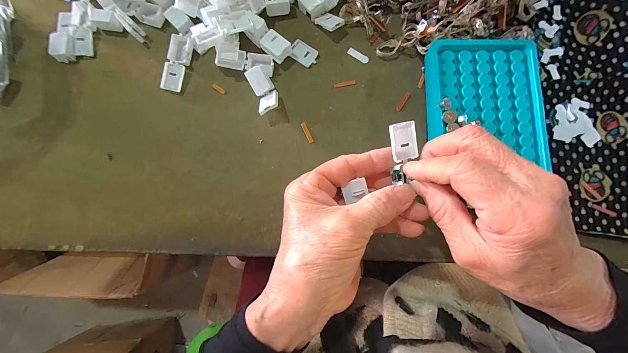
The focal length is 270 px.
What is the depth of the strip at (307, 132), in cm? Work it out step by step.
Endpoints: (302, 122), (312, 143)
Actual size ~ 2.3 cm
Size in pixels = sqrt((312 - 302)**2 + (143 - 122)**2) = 23 px
Distance from the camera = focal length * actual size / size in pixels = 270 * 2.3 / 23 = 27.0 cm
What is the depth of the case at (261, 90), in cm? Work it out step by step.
Endpoints: (255, 65), (271, 110)
Actual size ~ 4.6 cm
Size in pixels = sqrt((271 - 255)**2 + (110 - 65)**2) = 48 px
Distance from the camera = focal length * actual size / size in pixels = 270 * 4.6 / 48 = 25.9 cm
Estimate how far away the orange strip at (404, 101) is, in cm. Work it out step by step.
Endpoints: (408, 92), (397, 111)
Actual size ~ 2.2 cm
Size in pixels = sqrt((408 - 397)**2 + (111 - 92)**2) = 22 px
Distance from the camera = focal length * actual size / size in pixels = 270 * 2.2 / 22 = 27.0 cm
